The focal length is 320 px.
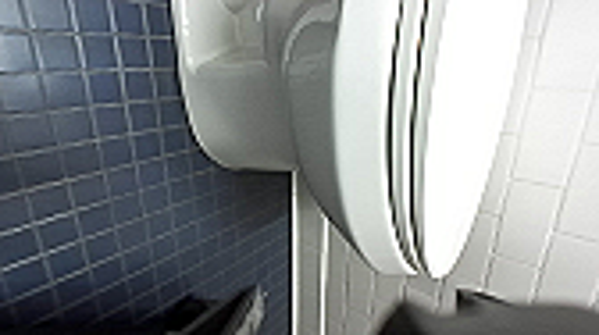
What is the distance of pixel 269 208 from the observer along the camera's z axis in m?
0.853

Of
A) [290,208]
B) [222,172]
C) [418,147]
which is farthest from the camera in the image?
[290,208]

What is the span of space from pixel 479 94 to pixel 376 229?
0.194 meters

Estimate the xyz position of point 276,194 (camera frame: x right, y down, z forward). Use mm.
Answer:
(-51, 48, 863)

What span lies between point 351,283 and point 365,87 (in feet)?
2.243

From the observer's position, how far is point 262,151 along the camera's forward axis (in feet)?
1.879

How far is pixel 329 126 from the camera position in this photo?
32.3cm

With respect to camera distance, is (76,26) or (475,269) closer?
(76,26)

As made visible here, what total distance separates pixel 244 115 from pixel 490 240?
1.701 feet

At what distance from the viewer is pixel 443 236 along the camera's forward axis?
0.397 m

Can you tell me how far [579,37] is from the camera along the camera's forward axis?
0.481 m

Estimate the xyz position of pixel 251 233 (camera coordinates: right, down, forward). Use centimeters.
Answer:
(-11.2, 14.5, 81.6)

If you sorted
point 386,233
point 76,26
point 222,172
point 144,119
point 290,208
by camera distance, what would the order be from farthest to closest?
point 290,208
point 222,172
point 144,119
point 76,26
point 386,233

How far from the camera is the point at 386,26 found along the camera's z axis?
0.268m

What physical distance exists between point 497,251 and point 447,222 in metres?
0.306

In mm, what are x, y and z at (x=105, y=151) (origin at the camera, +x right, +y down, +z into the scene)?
(-309, -41, 519)

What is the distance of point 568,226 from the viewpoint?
0.530 metres

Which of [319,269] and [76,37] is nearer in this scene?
[76,37]

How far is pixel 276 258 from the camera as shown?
91.5 centimetres

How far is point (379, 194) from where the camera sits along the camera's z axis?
33.6 centimetres

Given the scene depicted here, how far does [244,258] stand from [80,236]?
388mm

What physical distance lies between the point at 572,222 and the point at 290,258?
67.1cm

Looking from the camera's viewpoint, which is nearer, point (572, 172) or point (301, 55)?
point (301, 55)
